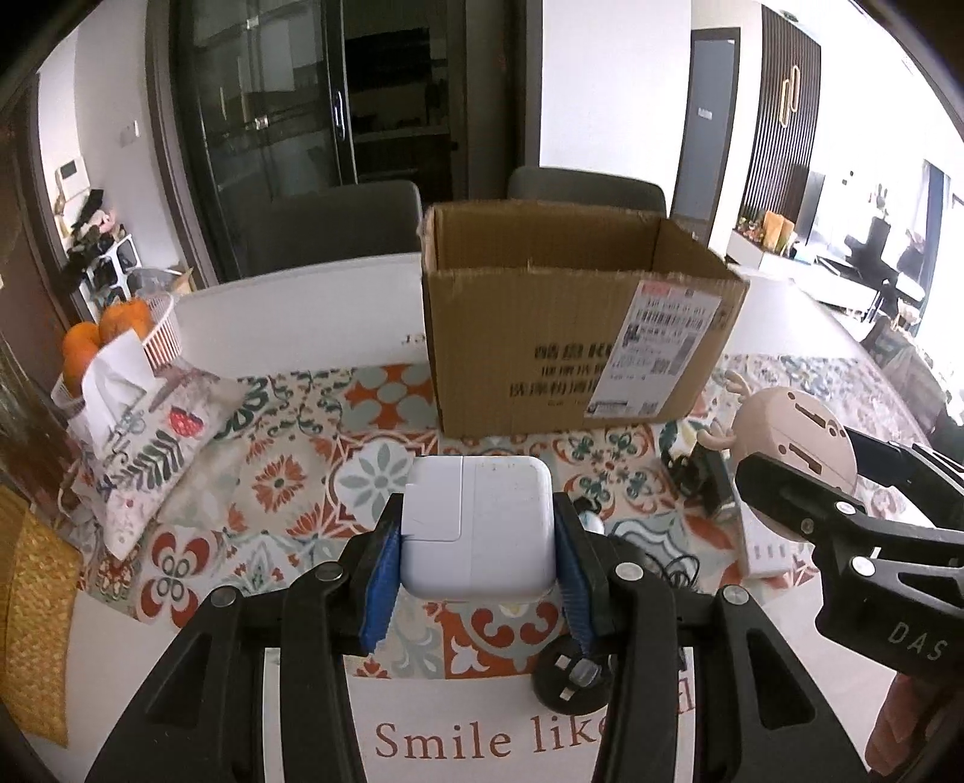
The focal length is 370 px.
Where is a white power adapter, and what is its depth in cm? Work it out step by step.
Pixel: (476, 517)
Endpoints: (400, 528), (553, 528)
Size in the image = 553 - 400 = 153 px
Physical size: about 4.2 cm
Distance = focal length * physical size / size in the image = 370 * 4.2 / 153 = 10.2 cm
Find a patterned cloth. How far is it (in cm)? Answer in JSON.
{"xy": [302, 471], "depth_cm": 28.6}
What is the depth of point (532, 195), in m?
0.682
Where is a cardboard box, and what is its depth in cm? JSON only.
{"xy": [530, 289], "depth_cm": 20.2}
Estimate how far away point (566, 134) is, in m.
1.051
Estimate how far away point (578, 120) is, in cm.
100.7
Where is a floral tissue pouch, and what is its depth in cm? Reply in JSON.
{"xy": [188, 417], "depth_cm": 27.0}
